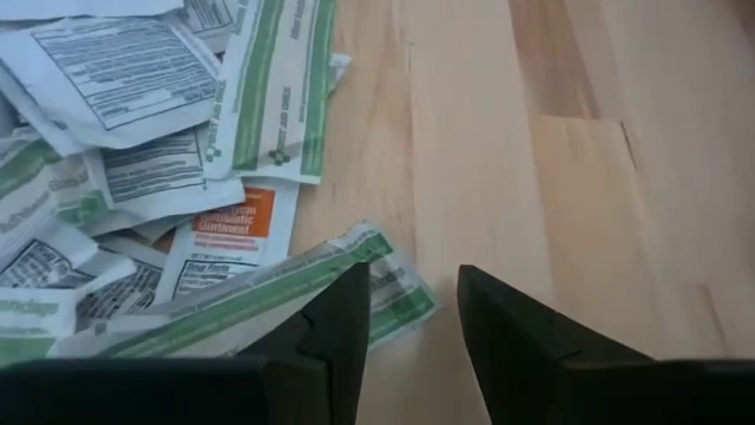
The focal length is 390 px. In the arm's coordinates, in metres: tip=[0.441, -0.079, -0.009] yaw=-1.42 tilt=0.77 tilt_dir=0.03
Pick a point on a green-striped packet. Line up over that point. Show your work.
Green-striped packet: pixel (271, 98)
Where the gripper would land: (412, 281)
Gap right in the image: about -0.046 m
Gap up in the image: about 0.057 m
Image right, in the arm's axes = (cos(yaw), sin(yaw)) = (cos(-1.42), sin(-1.42)) = (0.150, -0.989)
Image up, in the arm's axes = (-sin(yaw), cos(yaw)) = (0.989, 0.150)
Move = gap right * image right + gap up * image up = -0.046 * (0.150, -0.989) + 0.057 * (0.989, 0.150) = (0.049, 0.054) m
Goal = tip + move = (0.441, -0.079) + (0.049, 0.054) = (0.490, -0.025) m
Length of the move = sqrt(0.049^2 + 0.054^2) = 0.073 m
Already lined up (within 0.02 m)? 0.073 >= 0.02, so no
